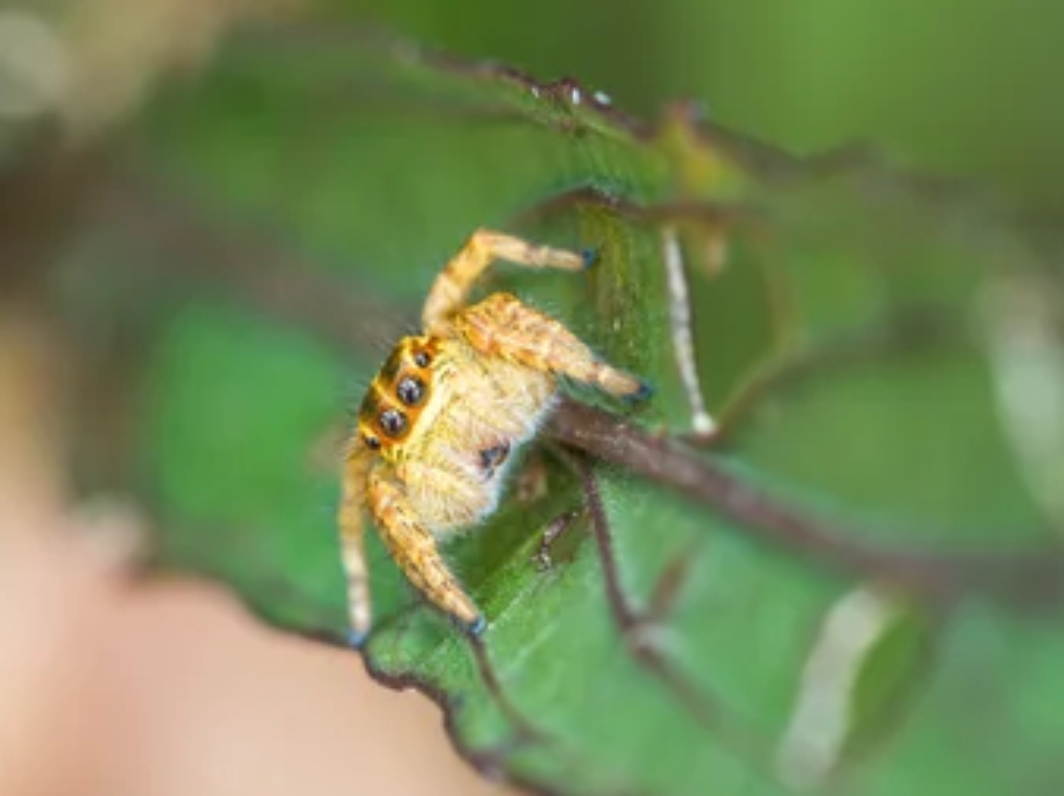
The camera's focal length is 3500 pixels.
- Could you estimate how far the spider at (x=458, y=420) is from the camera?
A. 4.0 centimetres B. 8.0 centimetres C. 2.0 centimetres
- B
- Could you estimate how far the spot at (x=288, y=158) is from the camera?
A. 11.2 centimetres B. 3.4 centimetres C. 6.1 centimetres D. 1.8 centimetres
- A
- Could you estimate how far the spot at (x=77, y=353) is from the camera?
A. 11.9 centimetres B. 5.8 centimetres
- A
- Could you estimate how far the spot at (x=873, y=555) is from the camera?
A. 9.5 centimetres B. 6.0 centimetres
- A
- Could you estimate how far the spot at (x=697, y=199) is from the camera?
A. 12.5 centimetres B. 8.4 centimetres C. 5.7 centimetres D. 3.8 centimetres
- B
